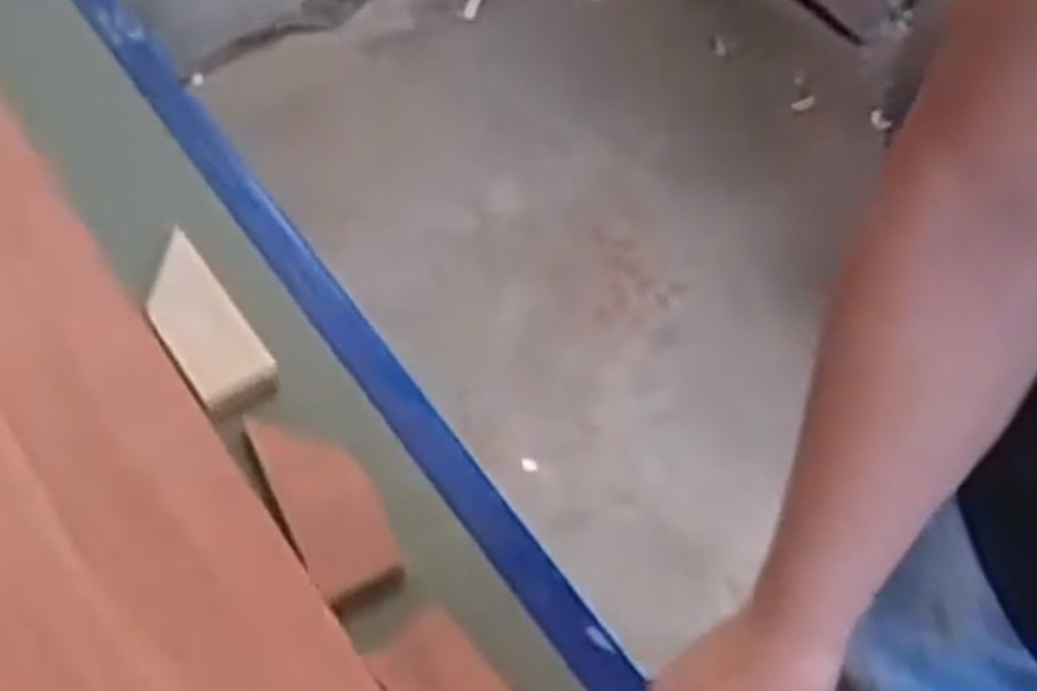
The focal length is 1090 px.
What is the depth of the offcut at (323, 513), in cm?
66.7
